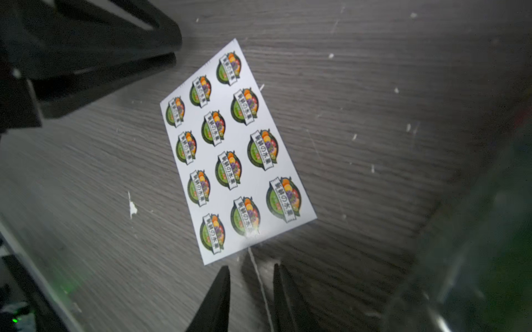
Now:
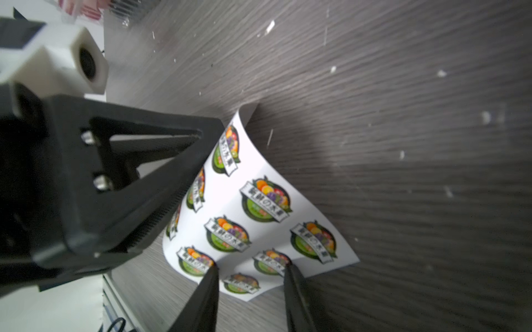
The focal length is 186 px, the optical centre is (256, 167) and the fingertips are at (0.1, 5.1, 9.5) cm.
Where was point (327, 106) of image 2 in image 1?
[316, 82]
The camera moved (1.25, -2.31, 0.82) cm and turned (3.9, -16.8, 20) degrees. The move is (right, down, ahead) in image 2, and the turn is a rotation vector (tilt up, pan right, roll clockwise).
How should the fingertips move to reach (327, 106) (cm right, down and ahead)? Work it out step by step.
Same point in image 1: (316, 82)
Lens distortion: small
Corrected for the turn = (316, 82) rotated by (-3.9, 16.8, -20) degrees = (344, 61)
Shift in y = 61 - 106 = -45 px
Pixels from centre = 61 - 167 = -106 px
Depth = (focal length × move down - pixels from centre × move ahead) / shift = (186 × (-2.31) - (-106) × 0.82) / (-45) = (-429.66 - (-86.92)) / (-45) = -342.74 / (-45) = 7.6 cm
Right of the camera = (x - centre x) × depth / focal length = (327 - 256) × 7.6 / 186 = 2.9 cm
Down from the camera = (y - centre y) × depth / focal length = (106 - 167) × 7.6 / 186 = -2.5 cm
From the fingertips = (right, down, depth) - fingertips = (2.9, -2.5, 7.6) - (0.1, 5.1, 9.5) = (2.8, -7.6, -1.9) cm
Between the fingers? no
